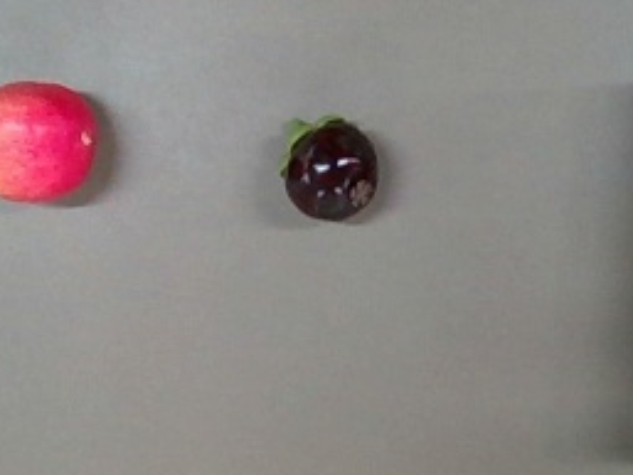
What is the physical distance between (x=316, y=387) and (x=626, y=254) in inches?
8.85

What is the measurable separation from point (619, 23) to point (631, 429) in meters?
0.27

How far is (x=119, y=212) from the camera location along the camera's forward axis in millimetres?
641

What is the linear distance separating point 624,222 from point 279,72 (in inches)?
9.71

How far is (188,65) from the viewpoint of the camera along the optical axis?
63.3 centimetres

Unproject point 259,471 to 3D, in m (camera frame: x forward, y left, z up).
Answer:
(0.649, 0.039, -0.161)

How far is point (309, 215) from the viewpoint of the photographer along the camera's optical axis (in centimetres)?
59.6

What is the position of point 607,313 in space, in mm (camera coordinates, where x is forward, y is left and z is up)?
(633, -194, -51)

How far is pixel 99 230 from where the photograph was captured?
64.2cm

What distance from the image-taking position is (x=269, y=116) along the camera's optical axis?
0.63m

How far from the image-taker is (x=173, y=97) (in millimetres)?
635

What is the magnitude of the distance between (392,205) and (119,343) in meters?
0.21

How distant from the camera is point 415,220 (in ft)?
2.08

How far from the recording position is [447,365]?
63.8cm

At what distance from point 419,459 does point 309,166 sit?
216 millimetres

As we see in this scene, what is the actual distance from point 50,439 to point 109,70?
0.25m

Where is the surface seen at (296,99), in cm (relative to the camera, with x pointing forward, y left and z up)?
(63.2, 1.3, 8.9)

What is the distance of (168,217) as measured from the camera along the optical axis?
63.9 centimetres
